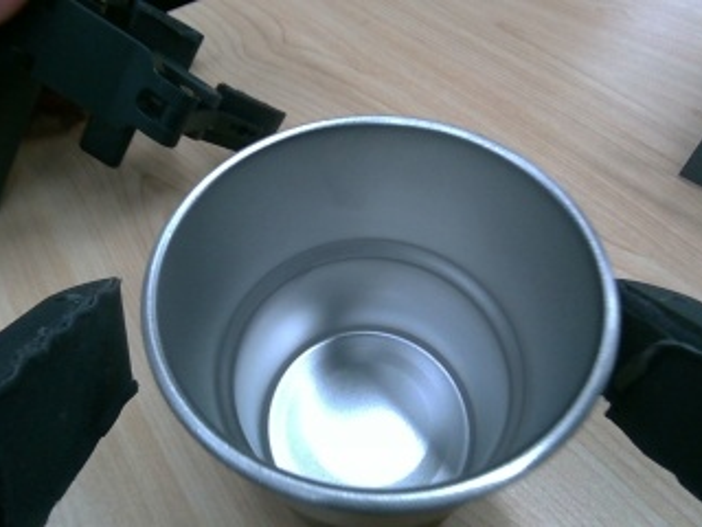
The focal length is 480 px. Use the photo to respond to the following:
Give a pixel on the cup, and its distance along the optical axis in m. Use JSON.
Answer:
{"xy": [382, 330], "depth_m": 0.136}

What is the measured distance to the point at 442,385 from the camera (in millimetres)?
127

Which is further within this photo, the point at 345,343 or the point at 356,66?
the point at 356,66

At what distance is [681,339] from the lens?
0.07 meters

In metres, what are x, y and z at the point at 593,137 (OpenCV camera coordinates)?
(0.110, -0.058, 0.225)

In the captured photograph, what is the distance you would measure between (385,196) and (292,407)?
0.06 m

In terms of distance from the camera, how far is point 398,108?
0.802 ft

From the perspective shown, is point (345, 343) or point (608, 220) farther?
point (608, 220)

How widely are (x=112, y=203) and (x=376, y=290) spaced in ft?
0.48

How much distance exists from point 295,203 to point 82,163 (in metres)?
0.18

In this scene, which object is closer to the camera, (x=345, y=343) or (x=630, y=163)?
(x=345, y=343)

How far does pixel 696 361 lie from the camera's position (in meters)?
0.07

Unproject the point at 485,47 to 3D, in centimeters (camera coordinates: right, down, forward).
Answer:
(7.6, -12.2, 27.4)

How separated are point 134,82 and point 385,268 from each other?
0.350 feet

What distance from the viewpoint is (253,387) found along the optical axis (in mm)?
118

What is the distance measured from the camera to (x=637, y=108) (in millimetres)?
236

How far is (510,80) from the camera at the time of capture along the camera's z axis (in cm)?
25.4

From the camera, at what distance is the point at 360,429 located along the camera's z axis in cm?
12.6
